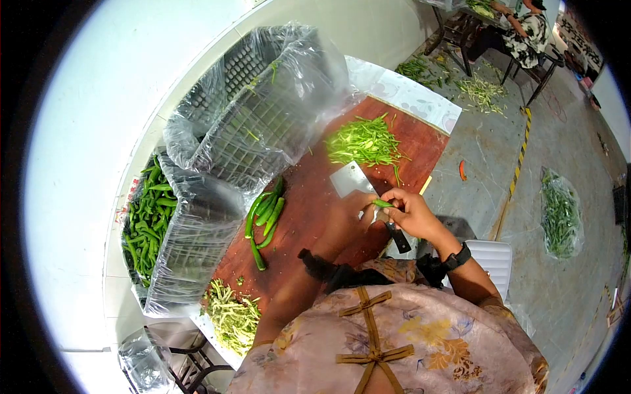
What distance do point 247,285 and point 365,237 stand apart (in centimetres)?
39.2

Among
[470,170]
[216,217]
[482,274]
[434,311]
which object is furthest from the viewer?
[470,170]

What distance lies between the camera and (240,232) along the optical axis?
0.598 meters

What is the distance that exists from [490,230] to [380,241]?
106.0cm

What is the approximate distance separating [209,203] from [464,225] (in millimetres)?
1317

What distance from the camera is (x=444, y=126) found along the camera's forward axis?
530mm

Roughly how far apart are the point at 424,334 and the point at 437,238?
0.177 m

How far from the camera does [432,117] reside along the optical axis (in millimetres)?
542

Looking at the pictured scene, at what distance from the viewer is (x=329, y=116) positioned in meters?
0.588

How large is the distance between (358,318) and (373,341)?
0.056 metres

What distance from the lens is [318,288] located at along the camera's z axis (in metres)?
0.349

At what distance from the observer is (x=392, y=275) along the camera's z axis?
0.379 m

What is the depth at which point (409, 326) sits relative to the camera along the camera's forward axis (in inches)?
7.79

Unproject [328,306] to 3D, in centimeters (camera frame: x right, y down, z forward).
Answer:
(-0.9, 15.9, 30.2)

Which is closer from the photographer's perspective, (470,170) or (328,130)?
(328,130)

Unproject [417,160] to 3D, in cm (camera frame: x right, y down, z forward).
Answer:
(23.4, -13.5, 52.1)

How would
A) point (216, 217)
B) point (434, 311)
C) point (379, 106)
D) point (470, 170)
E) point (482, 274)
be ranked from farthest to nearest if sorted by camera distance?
point (470, 170), point (379, 106), point (216, 217), point (482, 274), point (434, 311)

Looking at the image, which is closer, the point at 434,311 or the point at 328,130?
the point at 434,311

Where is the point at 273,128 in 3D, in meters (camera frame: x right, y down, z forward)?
(-0.169, -0.224, 0.516)

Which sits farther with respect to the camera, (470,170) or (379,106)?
(470,170)

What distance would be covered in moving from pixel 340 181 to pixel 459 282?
393 millimetres

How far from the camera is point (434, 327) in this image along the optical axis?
0.188 m

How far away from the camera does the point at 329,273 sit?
35.8 centimetres
